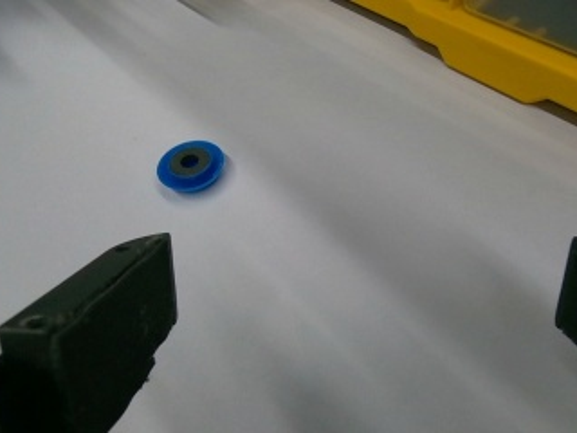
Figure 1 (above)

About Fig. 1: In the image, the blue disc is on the left.
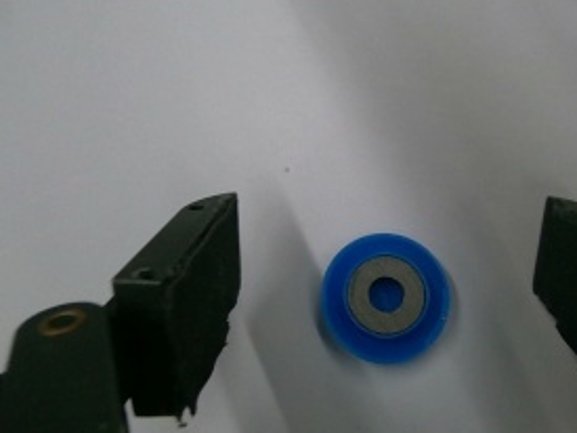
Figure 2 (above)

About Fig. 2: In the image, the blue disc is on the right.
